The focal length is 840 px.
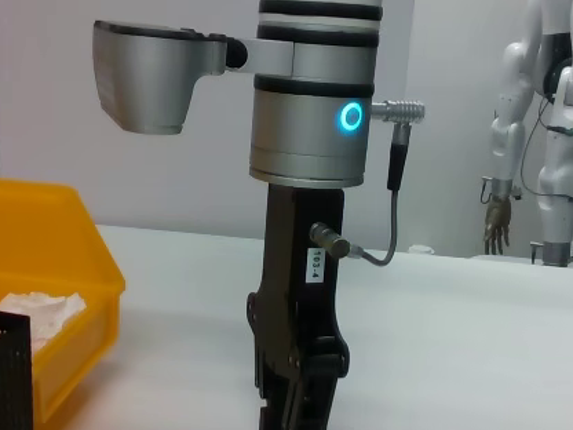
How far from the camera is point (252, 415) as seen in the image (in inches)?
19.68

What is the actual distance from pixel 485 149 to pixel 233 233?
5.768 ft

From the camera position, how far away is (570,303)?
2.342 feet

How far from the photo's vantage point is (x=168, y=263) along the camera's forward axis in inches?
29.22

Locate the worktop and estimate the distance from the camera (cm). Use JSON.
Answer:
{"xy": [497, 361], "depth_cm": 59.4}

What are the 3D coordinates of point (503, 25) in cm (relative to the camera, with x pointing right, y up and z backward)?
(60.5, 52.9, -238.8)

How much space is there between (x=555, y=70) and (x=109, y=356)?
1766mm

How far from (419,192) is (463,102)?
0.293 metres

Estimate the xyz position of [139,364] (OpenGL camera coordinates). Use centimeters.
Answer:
(-9.8, -10.0, -55.5)

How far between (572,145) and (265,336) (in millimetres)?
1553

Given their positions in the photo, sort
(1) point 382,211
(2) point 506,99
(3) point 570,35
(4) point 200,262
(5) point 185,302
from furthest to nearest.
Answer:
(2) point 506,99
(3) point 570,35
(1) point 382,211
(4) point 200,262
(5) point 185,302

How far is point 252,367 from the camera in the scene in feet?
1.836

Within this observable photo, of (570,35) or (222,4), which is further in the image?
(570,35)

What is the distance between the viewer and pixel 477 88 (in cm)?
243.8

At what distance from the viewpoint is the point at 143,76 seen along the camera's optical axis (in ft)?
1.086

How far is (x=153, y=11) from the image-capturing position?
79.2 cm

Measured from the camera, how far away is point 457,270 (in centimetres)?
77.1

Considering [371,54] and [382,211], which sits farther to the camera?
[382,211]
